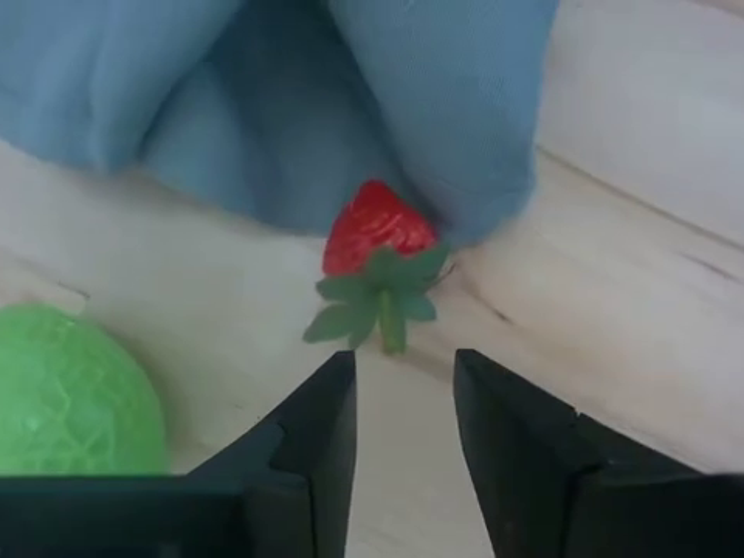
### If the robot must leave behind whichever item appears nearer the top of the photo, which of the red strawberry at (385, 254) or the round green toy fruit at (41, 397) does it take?
the round green toy fruit

### If the gripper moved left, as seen from its wrist camera, would that carry it toward the round green toy fruit at (41, 397)?
yes

### Once the picture is rotated 180 degrees, which would have the larger top-origin y pixel value, the red strawberry at (385, 254) or the round green toy fruit at (41, 397)?
the red strawberry

### To measure how far the round green toy fruit at (41, 397) is from the gripper, holding the tape's zero end at the gripper, which way would the tape run as seen from the camera, right or left?
left

